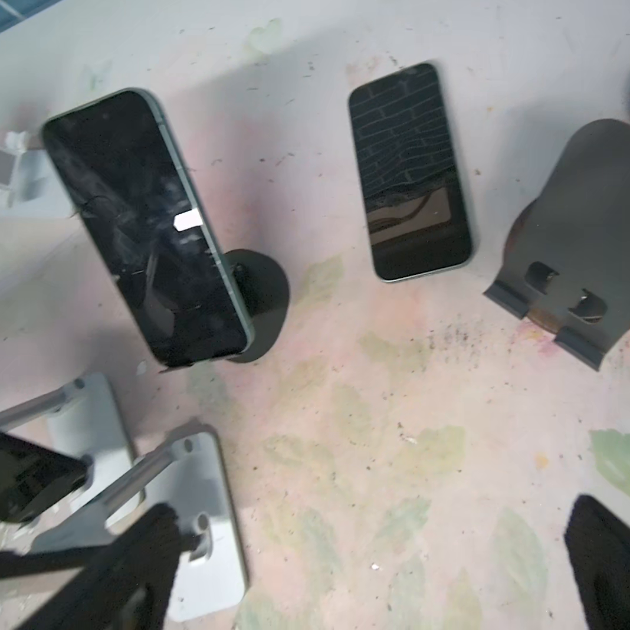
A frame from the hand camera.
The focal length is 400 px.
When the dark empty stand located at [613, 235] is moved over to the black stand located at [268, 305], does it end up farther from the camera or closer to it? farther
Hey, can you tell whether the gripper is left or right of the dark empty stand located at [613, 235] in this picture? left
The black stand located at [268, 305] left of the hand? yep
